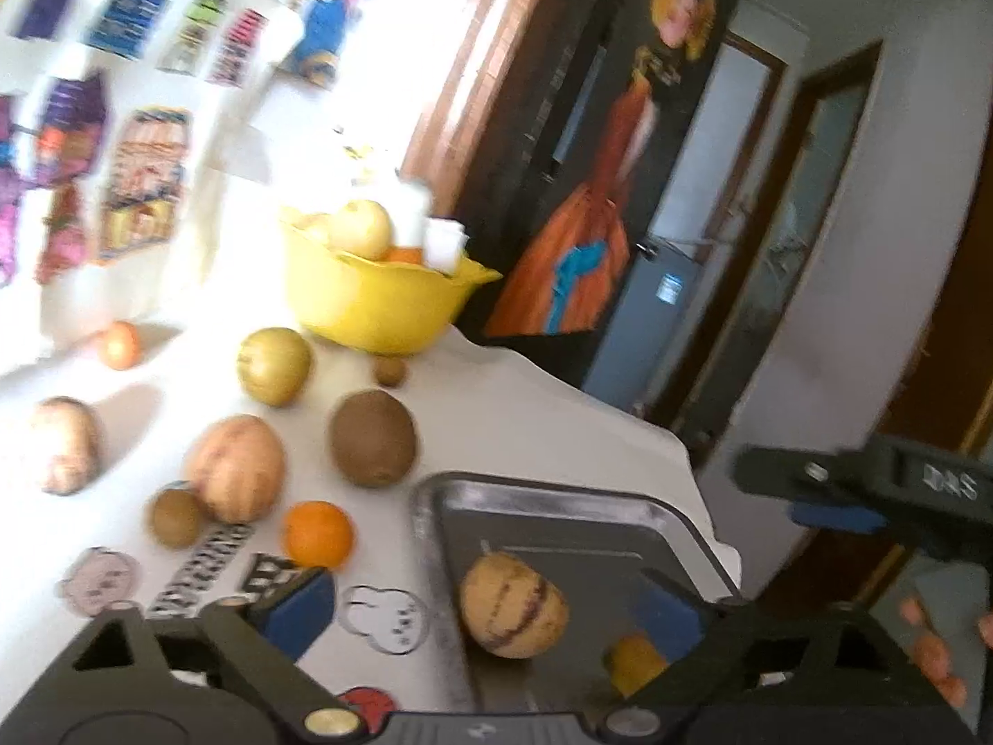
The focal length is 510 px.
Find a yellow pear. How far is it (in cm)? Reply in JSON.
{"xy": [638, 662], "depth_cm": 21.3}
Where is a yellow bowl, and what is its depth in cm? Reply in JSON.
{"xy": [374, 302], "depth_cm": 40.0}
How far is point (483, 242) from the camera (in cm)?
75.1
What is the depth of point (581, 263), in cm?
107.7
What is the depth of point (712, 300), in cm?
213.4
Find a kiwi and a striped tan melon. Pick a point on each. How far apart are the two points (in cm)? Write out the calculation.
Kiwi: pixel (372, 438), depth ~ 28.2 cm
Striped tan melon: pixel (513, 615), depth ~ 20.4 cm
Offset across the image ~ 10.5 cm
Depth offset = 28.2 - 20.4 = 7.8 cm
Distance = sqrt(offset across the image**2 + depth offset**2) = sqrt(10.5**2 + 7.8**2) = 13.1 cm
